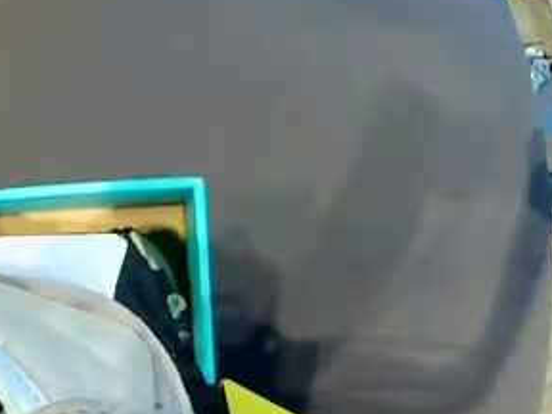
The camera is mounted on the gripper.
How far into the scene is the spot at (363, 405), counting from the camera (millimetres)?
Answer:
The camera is 501 millimetres from the spot at (363, 405).
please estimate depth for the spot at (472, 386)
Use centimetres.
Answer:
Maybe 55.7 centimetres.
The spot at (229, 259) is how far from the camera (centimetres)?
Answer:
It's 46.4 centimetres away.
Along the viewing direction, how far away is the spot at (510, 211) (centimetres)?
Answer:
It's roughly 59.7 centimetres from the lens.
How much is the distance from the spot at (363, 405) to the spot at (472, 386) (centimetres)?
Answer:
It's about 21.0 centimetres.
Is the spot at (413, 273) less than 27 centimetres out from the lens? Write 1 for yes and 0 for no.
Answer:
0
